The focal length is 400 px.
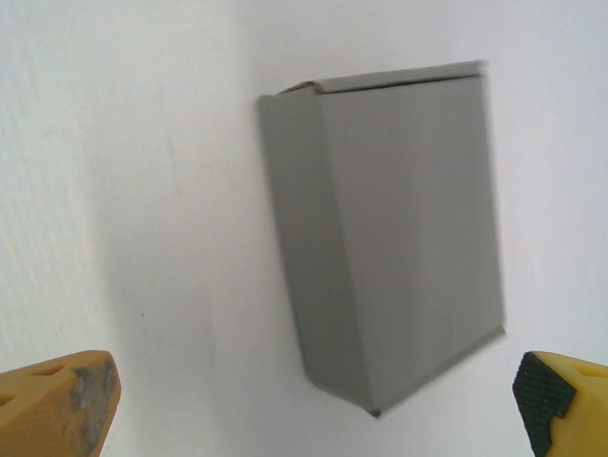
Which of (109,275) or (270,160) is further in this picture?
(270,160)

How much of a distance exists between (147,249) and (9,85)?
74mm

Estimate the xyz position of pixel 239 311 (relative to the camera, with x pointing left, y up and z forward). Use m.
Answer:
(0.030, -0.039, 0.189)

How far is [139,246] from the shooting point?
0.538 ft

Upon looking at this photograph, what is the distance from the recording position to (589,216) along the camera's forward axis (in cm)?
34.8

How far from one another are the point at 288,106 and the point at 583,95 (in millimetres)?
295

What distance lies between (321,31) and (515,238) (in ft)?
0.685

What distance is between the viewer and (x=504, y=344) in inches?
11.82

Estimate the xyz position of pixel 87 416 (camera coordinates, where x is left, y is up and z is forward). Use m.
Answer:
(0.047, -0.040, 0.086)

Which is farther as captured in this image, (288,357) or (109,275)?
(288,357)

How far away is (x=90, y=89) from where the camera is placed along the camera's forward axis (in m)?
0.150

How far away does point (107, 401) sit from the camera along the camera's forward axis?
0.306 ft

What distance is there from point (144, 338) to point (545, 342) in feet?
1.049

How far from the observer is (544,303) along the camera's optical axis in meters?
0.323

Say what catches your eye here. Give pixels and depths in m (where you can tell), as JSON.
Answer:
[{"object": "white worktop", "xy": [108, 184], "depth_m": 0.156}, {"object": "paper box", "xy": [393, 235]}]

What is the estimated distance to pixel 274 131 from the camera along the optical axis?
0.177 metres

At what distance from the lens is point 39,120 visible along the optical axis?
14.3cm

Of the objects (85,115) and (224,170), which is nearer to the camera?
(85,115)
